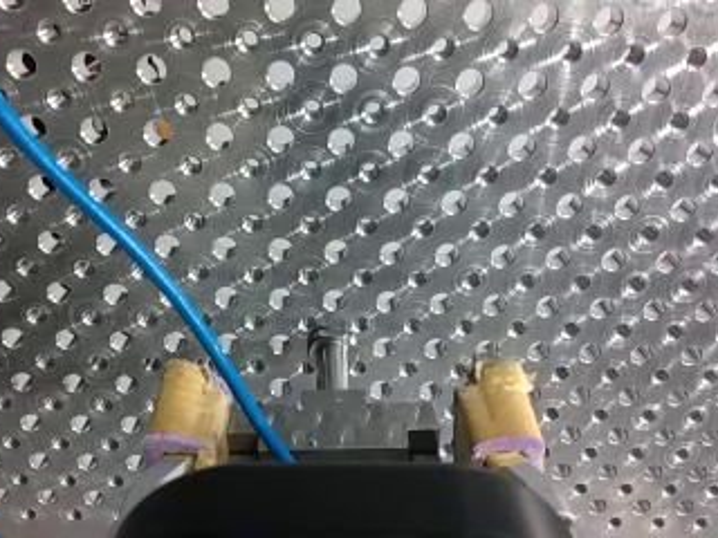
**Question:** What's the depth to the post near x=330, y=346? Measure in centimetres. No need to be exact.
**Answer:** about 25cm

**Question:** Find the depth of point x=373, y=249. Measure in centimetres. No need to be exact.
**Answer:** about 24cm

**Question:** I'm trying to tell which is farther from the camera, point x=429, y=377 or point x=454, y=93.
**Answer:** point x=429, y=377

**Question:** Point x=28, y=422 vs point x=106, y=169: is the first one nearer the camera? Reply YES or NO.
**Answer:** NO

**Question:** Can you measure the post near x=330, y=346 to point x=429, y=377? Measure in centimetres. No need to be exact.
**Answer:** about 4cm

